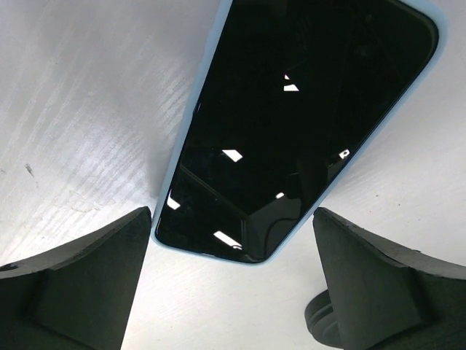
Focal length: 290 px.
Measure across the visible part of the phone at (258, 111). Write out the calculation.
Physical size ≈ 8.1 cm
Opposite edges: (193, 90), (365, 146)
Size in the image = √((365 − 193)² + (146 − 90)²) = 181 px
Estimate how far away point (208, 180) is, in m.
0.143
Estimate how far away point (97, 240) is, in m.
0.097
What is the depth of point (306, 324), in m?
0.249
